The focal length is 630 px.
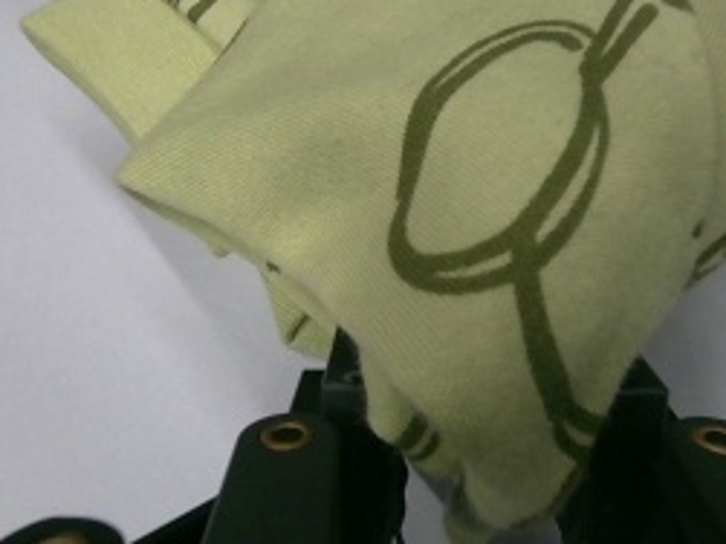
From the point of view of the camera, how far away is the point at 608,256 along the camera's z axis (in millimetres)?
60

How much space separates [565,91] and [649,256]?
0.060 ft

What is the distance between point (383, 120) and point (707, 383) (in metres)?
0.08

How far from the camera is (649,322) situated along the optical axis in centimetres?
5.4

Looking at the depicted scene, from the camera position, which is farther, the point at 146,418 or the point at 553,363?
the point at 146,418

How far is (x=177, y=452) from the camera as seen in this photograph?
11.7 cm

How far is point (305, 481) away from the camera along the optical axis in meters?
0.06

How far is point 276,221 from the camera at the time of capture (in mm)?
71

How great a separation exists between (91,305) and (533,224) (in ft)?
0.33

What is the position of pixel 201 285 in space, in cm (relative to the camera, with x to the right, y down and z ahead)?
(-3.2, 0.3, 12.8)

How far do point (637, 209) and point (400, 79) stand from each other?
26 millimetres

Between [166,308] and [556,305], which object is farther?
[166,308]

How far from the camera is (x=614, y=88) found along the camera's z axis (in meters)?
0.06

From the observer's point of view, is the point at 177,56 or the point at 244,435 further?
the point at 177,56

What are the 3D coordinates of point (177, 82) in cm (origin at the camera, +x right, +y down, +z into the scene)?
(-3.1, -3.1, 10.7)

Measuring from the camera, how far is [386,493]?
7.5 cm

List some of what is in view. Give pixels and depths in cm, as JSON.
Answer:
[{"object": "garment", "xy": [487, 128], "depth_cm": 6.4}]

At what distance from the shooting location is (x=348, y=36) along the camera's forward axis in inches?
2.70
